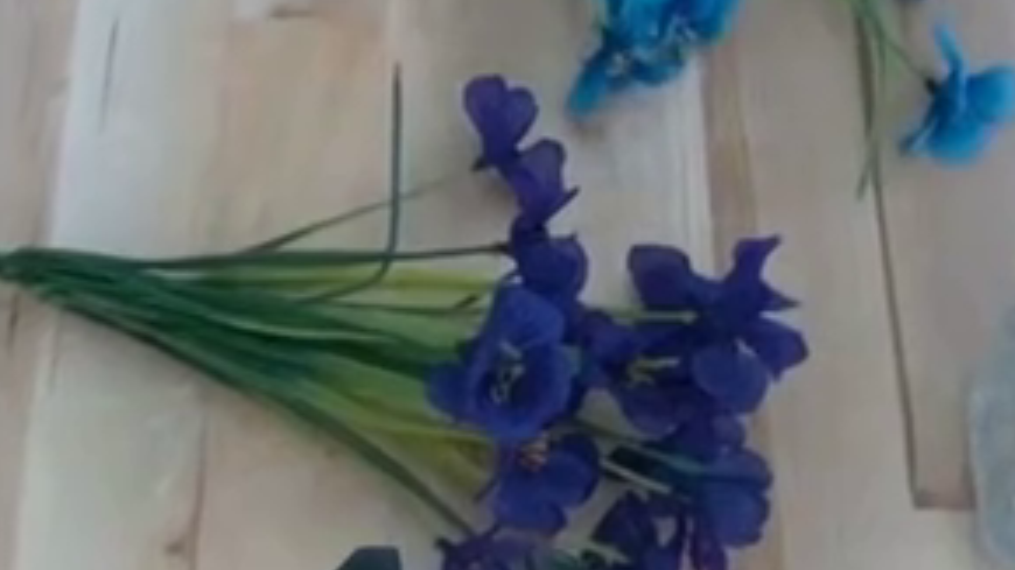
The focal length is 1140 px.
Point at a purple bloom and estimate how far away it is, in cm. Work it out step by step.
Pixel: (502, 389)
Endpoints: (474, 341), (562, 410)
Size in pixels = sqrt((562 - 474)^2 + (410 - 341)^2) = 112 px
Real size ≈ 2.3 cm
Depth = focal length * real size / size in pixels = 1140 * 2.3 / 112 = 23.4 cm
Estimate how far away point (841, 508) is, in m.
0.276
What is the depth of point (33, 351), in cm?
29.6
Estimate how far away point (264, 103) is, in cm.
31.4
